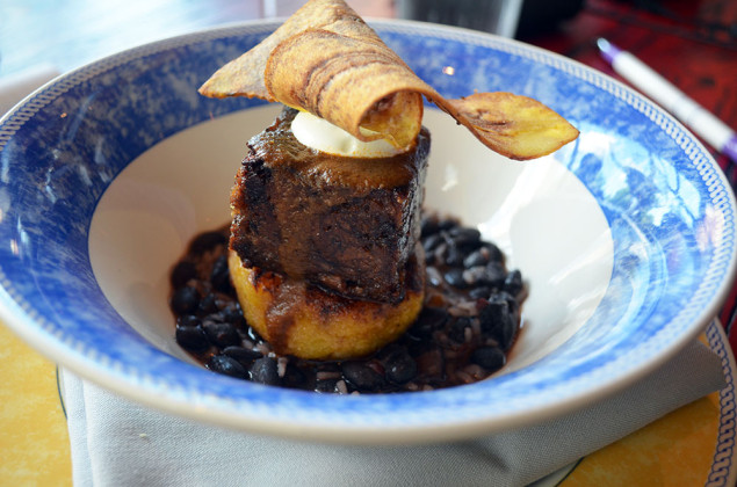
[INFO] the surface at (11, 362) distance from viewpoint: 0.287 m.
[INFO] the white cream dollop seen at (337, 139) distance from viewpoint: 0.295 m.
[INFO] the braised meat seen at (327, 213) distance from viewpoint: 0.296 m.
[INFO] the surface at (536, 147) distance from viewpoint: 0.290 m.
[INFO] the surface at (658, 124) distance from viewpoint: 0.319 m.
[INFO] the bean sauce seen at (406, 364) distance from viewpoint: 0.308 m.
